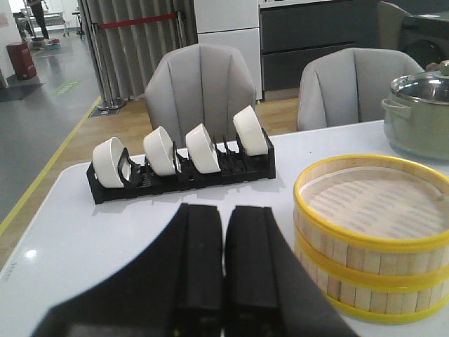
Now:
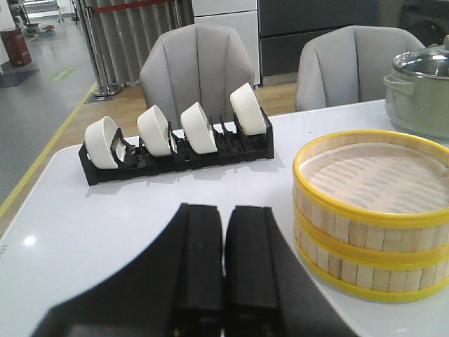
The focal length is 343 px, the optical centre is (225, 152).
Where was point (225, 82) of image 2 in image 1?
[228, 100]
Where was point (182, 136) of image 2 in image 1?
[186, 156]
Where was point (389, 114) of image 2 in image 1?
[387, 135]
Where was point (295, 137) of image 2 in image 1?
[296, 157]
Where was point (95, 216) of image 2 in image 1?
[102, 235]
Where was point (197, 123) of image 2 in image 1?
[201, 144]
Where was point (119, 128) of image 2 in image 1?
[125, 148]
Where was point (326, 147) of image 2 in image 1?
[326, 171]
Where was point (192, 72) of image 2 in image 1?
[196, 90]
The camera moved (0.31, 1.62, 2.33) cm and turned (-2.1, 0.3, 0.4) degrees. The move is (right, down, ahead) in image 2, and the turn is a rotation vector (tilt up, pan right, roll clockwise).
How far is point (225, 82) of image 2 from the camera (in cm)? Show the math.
Same point in image 1: (228, 100)
Lens distortion: small
With the camera's turn undone = (228, 100) rotated by (2.1, -0.3, -0.4) degrees = (226, 87)
Shift in y = 87 − 82 = 5 px, too small to triangulate
Estimated depth ≈ 154.1 cm
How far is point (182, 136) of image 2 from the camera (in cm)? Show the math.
Same point in image 1: (186, 156)
Lens distortion: small
With the camera's turn undone = (186, 156) rotated by (2.1, -0.3, -0.4) degrees = (184, 144)
Shift in y = 144 − 136 = 8 px, too small to triangulate
Estimated depth ≈ 90.9 cm
